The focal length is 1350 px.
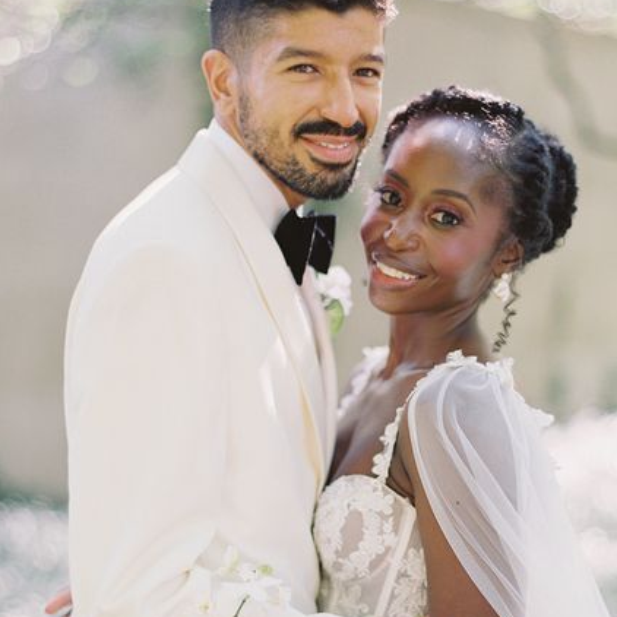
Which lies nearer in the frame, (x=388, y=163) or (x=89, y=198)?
(x=388, y=163)

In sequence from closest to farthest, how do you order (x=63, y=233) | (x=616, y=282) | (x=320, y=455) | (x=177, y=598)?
(x=177, y=598)
(x=320, y=455)
(x=63, y=233)
(x=616, y=282)

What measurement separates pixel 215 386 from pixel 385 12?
835 millimetres

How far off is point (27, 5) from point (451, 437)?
20.6 ft

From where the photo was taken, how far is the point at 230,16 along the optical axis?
103 inches

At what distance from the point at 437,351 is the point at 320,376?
33 centimetres

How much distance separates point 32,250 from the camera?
822cm

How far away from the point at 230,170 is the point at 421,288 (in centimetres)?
48

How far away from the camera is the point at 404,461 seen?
2.51 meters

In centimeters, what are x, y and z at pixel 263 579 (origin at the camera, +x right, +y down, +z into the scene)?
(-7, 42, 207)

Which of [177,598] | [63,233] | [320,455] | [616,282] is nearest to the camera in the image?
[177,598]

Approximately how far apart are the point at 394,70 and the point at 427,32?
0.49 metres

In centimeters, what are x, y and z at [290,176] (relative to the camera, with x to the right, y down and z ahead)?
(-3, -25, 260)

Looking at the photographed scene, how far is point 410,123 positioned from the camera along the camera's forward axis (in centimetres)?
283

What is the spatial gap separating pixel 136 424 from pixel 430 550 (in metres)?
0.60

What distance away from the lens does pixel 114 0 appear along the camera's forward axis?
8.35 m

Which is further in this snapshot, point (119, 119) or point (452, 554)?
point (119, 119)

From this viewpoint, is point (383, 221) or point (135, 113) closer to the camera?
point (383, 221)

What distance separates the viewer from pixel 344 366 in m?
9.62

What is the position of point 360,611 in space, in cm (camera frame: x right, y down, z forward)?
(10, 57, 253)

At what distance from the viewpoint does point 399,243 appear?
2.72m

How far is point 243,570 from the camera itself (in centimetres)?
206

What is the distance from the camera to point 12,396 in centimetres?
822
